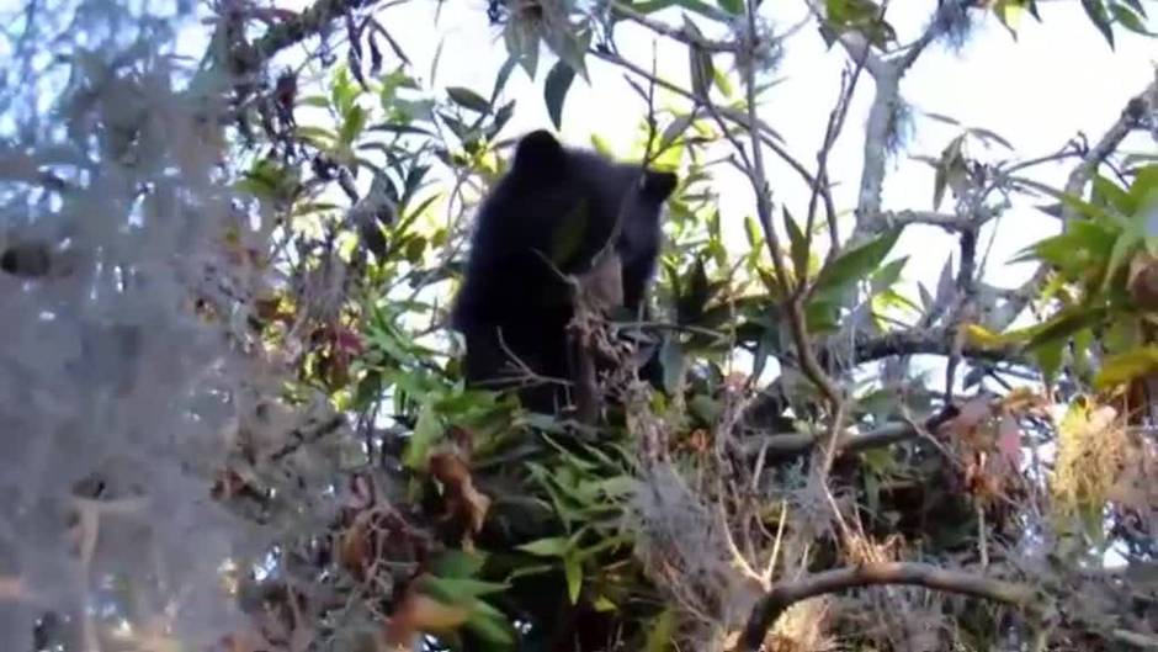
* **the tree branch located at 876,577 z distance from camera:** 3.5 m
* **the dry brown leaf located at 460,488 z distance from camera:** 4.0 m
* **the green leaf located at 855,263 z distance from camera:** 4.1 m
